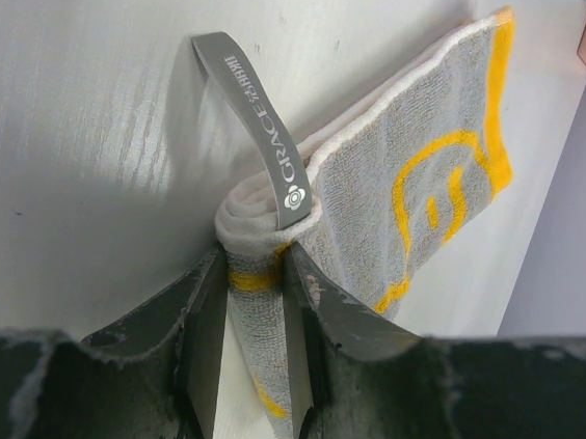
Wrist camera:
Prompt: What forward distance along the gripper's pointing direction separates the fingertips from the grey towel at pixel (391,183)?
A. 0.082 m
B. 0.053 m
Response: B. 0.053 m

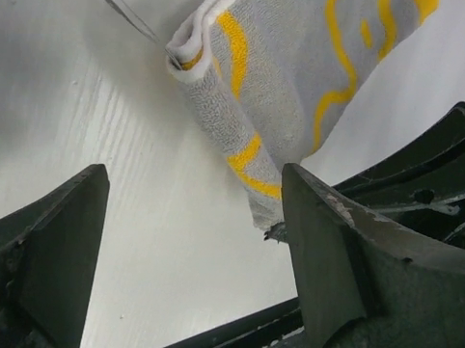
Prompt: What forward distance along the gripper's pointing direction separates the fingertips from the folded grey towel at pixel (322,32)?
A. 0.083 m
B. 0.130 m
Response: B. 0.130 m

